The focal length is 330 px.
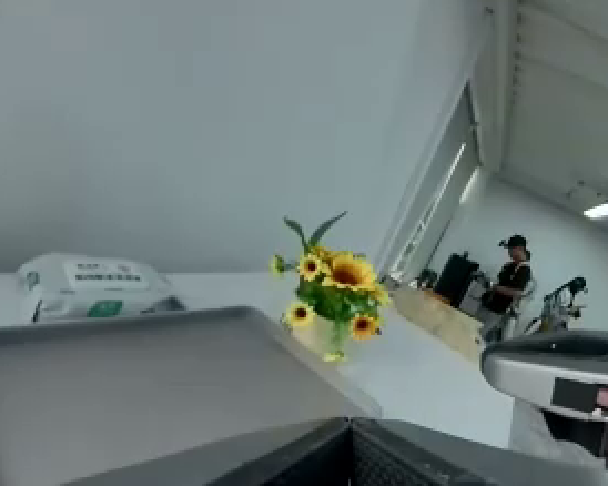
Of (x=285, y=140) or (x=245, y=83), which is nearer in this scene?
(x=245, y=83)

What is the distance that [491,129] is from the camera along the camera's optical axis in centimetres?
342.2

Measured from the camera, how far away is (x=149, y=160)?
1.948ft

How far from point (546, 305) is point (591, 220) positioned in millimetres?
1408

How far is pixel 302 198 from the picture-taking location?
42.13 inches

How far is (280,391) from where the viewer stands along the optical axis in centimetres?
37.0

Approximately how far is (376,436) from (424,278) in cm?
505.1

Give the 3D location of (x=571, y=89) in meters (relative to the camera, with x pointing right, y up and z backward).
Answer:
(2.168, 1.311, -2.138)

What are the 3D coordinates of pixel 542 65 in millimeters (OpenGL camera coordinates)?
(1860, 1457, -2116)

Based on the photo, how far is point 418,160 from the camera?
6.051ft

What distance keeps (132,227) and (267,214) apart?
1.343ft

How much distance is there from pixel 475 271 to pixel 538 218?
1239 mm

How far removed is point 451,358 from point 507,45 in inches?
92.59

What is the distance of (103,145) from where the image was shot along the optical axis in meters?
0.509

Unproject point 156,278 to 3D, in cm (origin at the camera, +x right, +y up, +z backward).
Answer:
(-19.8, -4.6, -43.4)

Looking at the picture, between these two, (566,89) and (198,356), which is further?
(566,89)

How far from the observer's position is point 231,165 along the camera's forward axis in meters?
0.765

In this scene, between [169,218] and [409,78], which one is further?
[409,78]

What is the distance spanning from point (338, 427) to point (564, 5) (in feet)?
8.314

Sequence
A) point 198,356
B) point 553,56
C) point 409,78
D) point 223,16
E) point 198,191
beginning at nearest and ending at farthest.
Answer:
point 198,356, point 223,16, point 198,191, point 409,78, point 553,56

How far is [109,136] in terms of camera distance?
512 mm

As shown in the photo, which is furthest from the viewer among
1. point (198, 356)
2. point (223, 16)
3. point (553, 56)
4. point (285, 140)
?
point (553, 56)

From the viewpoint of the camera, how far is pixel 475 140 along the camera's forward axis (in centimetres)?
377.4
